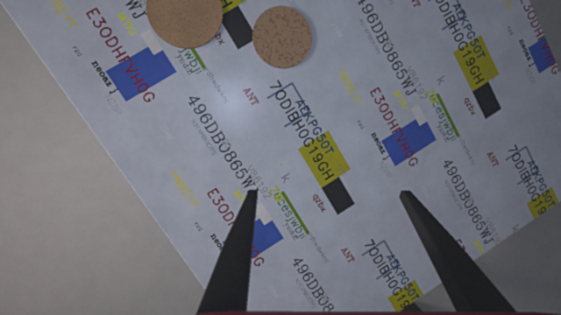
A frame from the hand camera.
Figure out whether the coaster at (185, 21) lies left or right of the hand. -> left
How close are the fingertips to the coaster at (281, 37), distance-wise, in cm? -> 30.1 centimetres
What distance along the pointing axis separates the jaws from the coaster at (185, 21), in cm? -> 29.5 centimetres
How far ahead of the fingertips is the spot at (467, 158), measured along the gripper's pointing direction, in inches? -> 9.5 inches
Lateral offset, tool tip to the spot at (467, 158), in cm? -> right by 27.7 centimetres
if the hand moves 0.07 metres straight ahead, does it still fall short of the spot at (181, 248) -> yep
